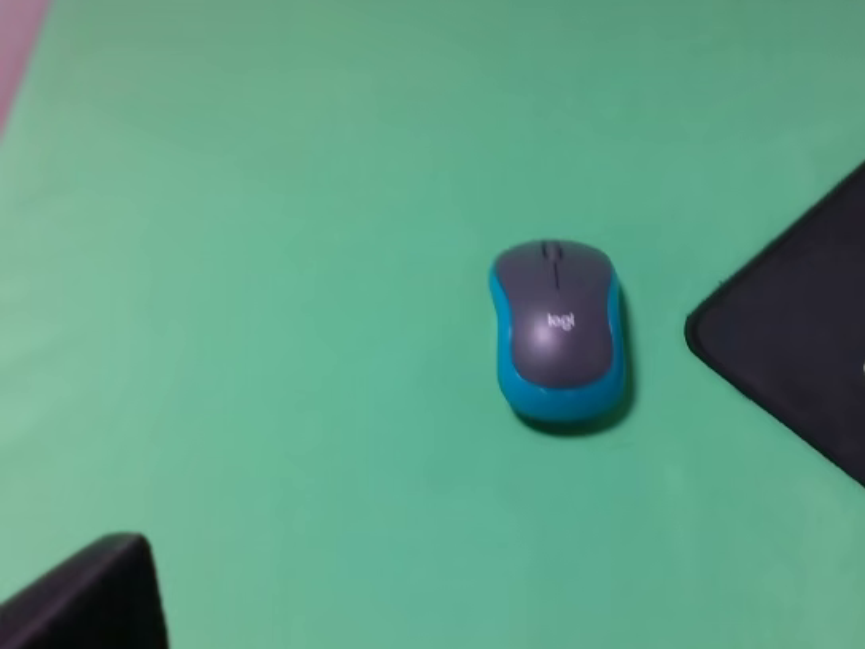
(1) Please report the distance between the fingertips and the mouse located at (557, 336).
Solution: 282 millimetres
